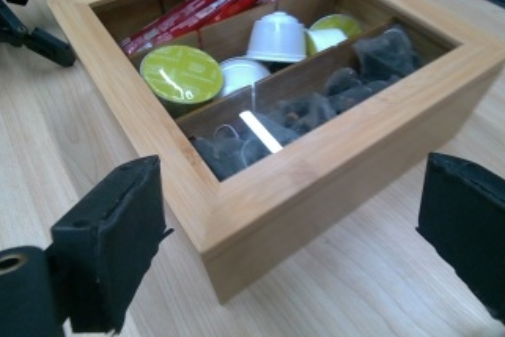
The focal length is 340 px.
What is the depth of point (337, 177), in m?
0.170
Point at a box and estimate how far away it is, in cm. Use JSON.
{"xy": [252, 214], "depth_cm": 14.4}
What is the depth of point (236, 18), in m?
0.256
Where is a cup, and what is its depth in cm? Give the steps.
Position in the image: (277, 44)
Opposite edges: (250, 37), (304, 37)
Span in pixels = 304 - 250 = 54 px
True span ≈ 4.0 cm
Distance from the camera = focal length × true span / span in pixels = 340 × 4.0 / 54 = 25.2 cm
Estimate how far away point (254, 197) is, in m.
0.149
